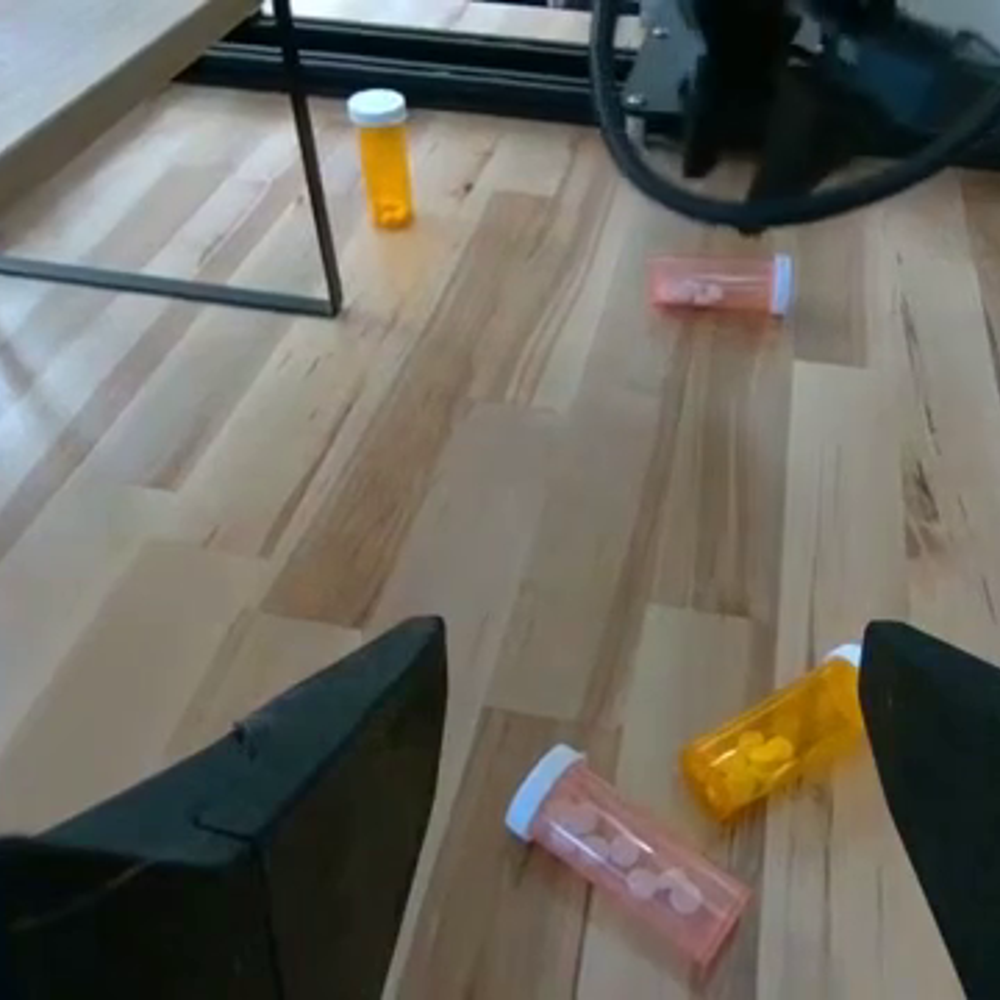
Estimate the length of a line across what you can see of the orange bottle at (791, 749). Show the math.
Physical size: about 2.8 cm
Edge pixels: (761, 701), (812, 781)
Size in pixels = sqrt((812 - 761)^2 + (781 - 701)^2) = 95 px
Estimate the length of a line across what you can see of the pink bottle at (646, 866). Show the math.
Physical size: about 6.4 cm
Edge pixels: (527, 779), (733, 930)
Size in pixels = sqrt((733 - 527)^2 + (930 - 779)^2) = 255 px
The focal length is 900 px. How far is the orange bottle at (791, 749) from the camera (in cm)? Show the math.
Depth = focal length * physical size / size in pixels = 900 * 2.8 / 95 = 26.5 cm
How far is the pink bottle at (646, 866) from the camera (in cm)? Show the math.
Depth = focal length * physical size / size in pixels = 900 * 6.4 / 255 = 22.6 cm
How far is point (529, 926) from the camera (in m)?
0.236
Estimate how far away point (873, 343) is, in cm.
40.8
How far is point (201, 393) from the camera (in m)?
0.375
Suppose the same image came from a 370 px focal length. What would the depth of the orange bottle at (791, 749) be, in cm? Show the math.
Depth = focal length * physical size / size in pixels = 370 * 2.8 / 95 = 10.9 cm
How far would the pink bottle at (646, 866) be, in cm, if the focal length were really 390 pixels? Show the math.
Depth = focal length * physical size / size in pixels = 390 * 6.4 / 255 = 9.8 cm
